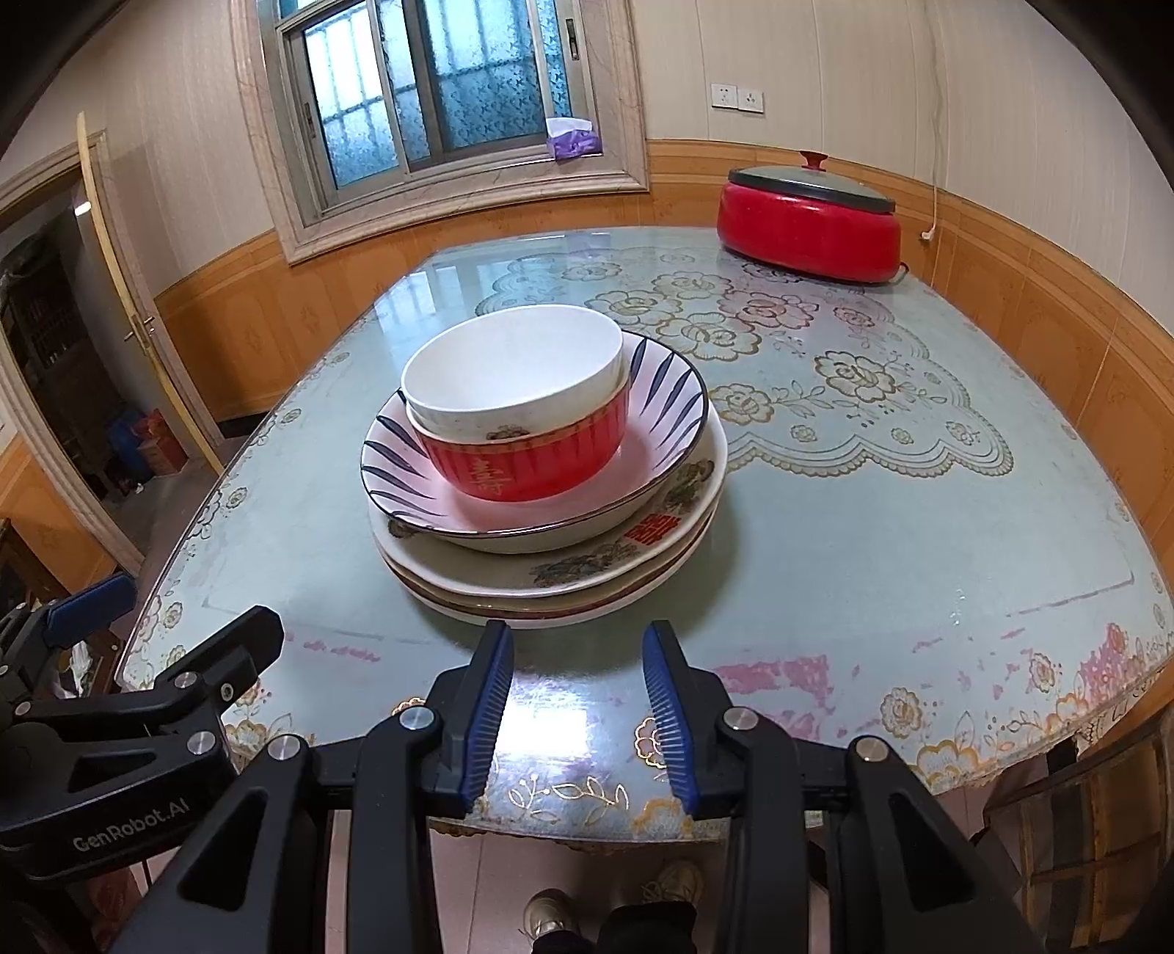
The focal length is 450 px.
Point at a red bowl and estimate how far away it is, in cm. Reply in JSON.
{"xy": [525, 459], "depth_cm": 18.7}
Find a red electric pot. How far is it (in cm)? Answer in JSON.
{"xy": [811, 224], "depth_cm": 47.5}
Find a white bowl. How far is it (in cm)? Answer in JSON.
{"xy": [514, 368], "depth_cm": 22.4}
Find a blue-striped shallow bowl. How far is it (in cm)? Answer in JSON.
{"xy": [400, 459], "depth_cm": 23.6}
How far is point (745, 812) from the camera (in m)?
0.054
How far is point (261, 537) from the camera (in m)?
0.294
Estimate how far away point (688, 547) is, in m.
0.203
